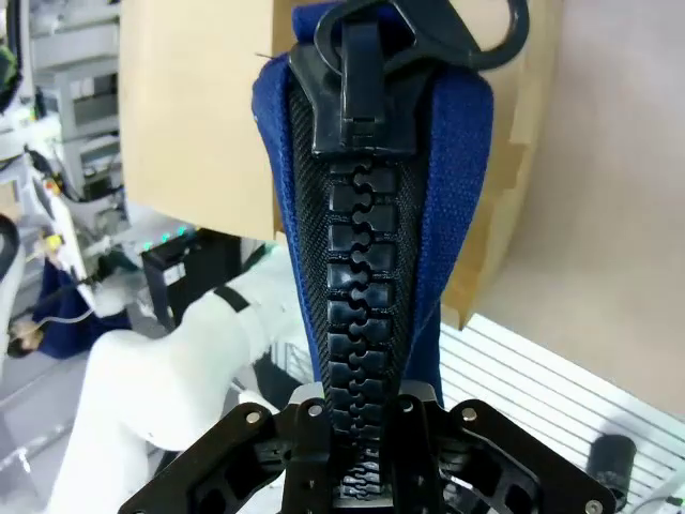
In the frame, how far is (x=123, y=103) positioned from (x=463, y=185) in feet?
1.314

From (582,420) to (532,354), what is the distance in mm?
139

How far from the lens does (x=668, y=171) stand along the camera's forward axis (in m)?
0.198

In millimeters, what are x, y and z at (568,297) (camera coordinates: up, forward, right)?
(-27, 286, 188)

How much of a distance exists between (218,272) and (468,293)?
1.872m

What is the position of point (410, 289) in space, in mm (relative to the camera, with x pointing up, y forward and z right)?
(-5, 80, 14)

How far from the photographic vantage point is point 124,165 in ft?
1.241

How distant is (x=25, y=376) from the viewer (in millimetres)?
2582

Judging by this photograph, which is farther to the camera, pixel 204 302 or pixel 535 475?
pixel 204 302

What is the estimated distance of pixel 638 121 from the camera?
0.653ft

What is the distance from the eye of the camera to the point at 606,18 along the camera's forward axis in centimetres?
18.0

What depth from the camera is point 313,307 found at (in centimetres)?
8.2

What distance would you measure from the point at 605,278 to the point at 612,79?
152mm

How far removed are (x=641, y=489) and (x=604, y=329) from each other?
1.418 ft

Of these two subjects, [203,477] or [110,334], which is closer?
[203,477]

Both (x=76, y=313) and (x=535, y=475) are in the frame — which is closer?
(x=535, y=475)

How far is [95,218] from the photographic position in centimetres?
179.6

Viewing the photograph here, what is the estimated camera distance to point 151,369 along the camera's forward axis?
0.387 metres

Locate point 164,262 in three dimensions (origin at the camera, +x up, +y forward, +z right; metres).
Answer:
(0.009, 1.774, -0.872)

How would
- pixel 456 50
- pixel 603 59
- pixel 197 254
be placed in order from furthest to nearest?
pixel 197 254
pixel 603 59
pixel 456 50

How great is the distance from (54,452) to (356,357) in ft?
11.871

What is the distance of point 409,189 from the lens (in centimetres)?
7.4

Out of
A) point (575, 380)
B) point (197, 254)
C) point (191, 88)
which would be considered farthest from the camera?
point (197, 254)
